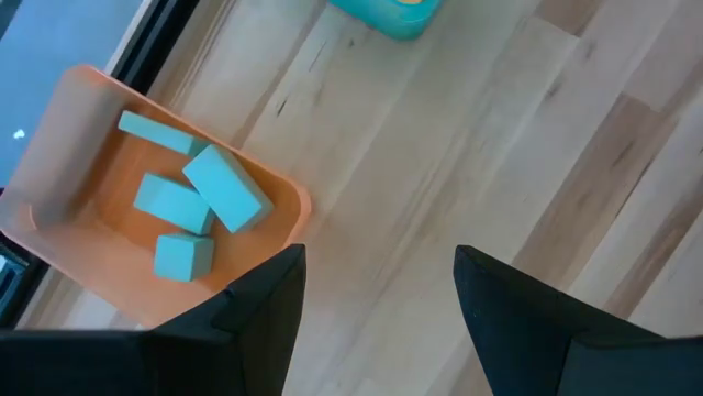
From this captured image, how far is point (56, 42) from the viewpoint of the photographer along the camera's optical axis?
1.003ft

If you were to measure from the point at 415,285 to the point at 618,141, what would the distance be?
17.9 centimetres

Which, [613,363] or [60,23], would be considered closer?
[613,363]

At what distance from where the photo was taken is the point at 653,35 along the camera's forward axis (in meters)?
0.250

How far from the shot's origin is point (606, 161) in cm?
25.3

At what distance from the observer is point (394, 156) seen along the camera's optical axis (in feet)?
0.889

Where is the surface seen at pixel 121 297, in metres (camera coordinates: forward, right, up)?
(0.233, -0.154, -0.064)

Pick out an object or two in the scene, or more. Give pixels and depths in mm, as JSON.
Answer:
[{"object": "orange bin", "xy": [66, 132], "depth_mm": 248}]

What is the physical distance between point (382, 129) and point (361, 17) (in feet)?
0.280

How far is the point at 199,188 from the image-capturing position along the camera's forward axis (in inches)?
10.07

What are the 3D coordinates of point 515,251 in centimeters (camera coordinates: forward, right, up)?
(26.0, 11.9, -3.7)

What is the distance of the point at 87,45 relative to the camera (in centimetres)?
30.2

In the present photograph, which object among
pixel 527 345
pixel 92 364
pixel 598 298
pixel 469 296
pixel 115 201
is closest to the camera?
pixel 92 364

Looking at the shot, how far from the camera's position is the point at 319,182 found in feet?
0.910

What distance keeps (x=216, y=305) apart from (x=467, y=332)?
238 millimetres

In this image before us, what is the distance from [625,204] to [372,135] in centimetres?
18.8

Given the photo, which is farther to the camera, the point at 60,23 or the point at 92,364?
the point at 60,23

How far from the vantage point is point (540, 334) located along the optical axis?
6.8 centimetres
